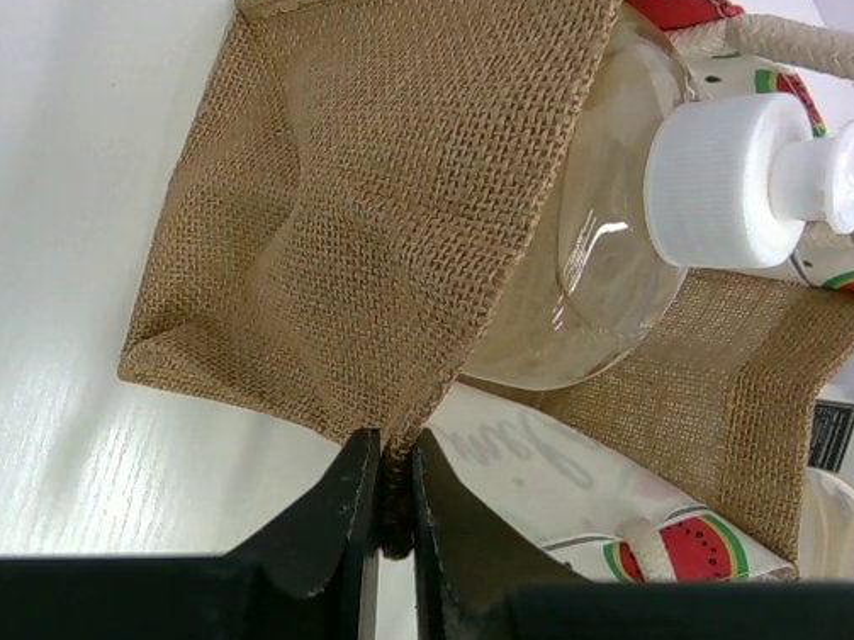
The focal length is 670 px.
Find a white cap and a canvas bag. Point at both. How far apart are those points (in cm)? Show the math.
White cap: at (739, 172), depth ≈ 10.9 cm
Canvas bag: at (369, 163), depth ≈ 15.0 cm
Gap across the image ≈ 6.4 cm
Depth gap = 15.0 − 10.9 = 4.1 cm
Distance = √(gap across the image² + depth gap²) = √(6.4² + 4.1²) = 7.6 cm
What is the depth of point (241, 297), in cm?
19.7
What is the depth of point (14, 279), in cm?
19.9
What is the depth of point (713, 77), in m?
0.16
